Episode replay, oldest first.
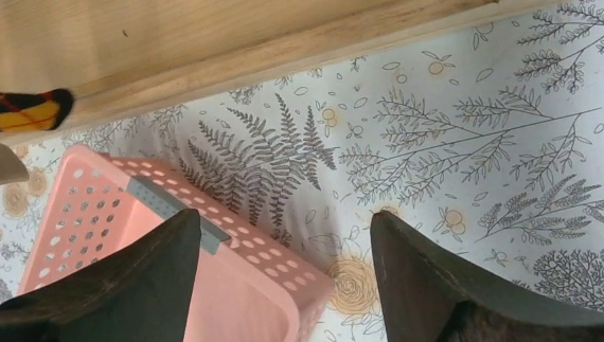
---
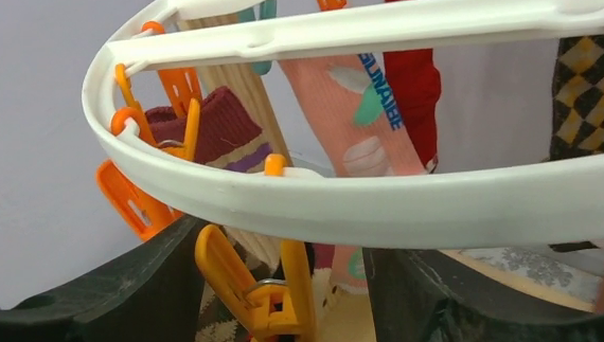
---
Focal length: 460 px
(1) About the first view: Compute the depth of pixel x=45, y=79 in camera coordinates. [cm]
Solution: About 42.9 centimeters
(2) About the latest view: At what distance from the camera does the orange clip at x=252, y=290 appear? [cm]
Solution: About 15.3 centimeters
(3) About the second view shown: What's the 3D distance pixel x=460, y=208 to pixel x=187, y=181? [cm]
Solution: About 7.0 centimeters
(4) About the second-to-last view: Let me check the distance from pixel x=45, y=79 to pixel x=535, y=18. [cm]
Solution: About 41.6 centimeters
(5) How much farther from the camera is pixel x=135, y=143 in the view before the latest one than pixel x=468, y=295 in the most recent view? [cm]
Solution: 32.0 centimeters
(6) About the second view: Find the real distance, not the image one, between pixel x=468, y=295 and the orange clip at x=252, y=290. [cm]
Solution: About 8.9 centimeters
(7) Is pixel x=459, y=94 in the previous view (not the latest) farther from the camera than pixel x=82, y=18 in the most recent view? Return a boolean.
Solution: False
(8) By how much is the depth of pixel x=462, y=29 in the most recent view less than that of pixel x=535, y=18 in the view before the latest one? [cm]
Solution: 13.1 centimeters
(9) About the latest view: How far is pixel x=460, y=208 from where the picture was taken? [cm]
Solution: About 9.1 centimeters
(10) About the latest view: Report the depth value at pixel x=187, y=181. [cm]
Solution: About 12.2 centimeters
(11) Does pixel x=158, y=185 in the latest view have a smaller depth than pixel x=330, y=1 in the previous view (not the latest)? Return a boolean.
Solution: True
